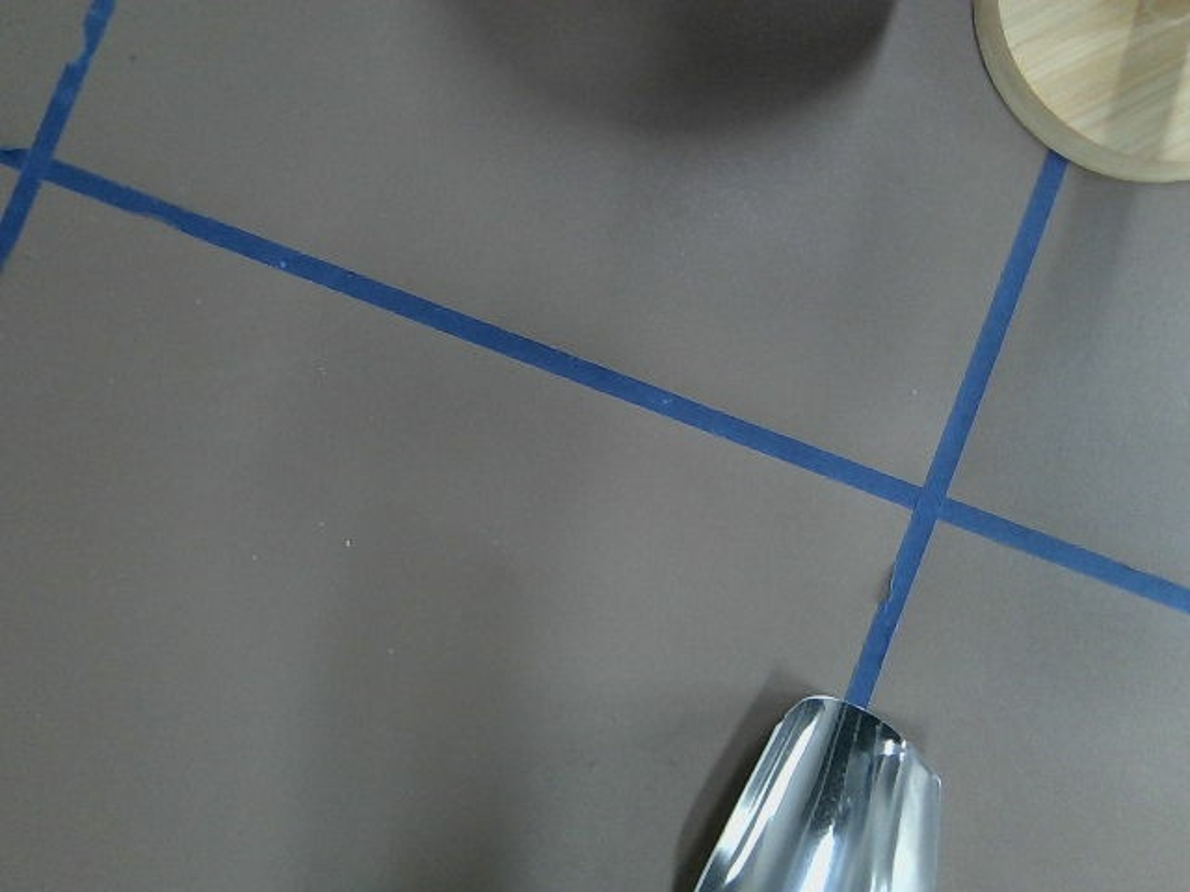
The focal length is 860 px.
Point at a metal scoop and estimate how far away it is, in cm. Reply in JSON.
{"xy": [837, 809], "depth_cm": 33.3}
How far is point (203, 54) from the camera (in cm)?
35.9
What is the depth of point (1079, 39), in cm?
35.1
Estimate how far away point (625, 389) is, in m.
0.357
